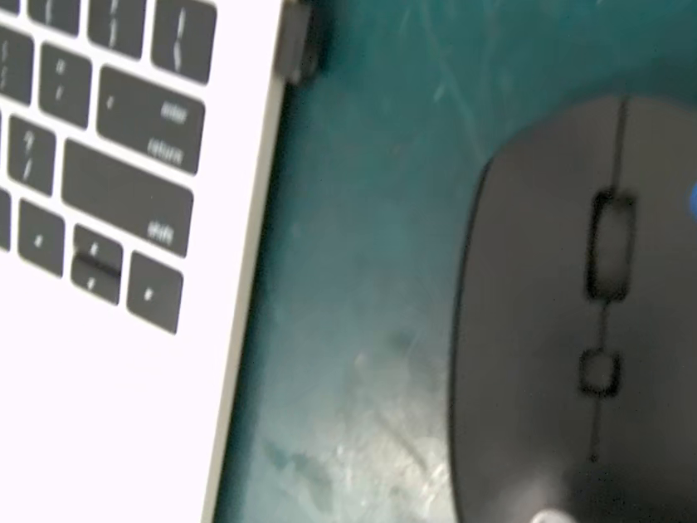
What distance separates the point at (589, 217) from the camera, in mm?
88 mm

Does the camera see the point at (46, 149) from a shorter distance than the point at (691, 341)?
No

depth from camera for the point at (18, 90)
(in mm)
179 mm

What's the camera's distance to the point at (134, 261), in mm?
164 mm

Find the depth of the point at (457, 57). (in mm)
122 mm

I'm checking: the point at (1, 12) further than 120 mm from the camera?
Yes

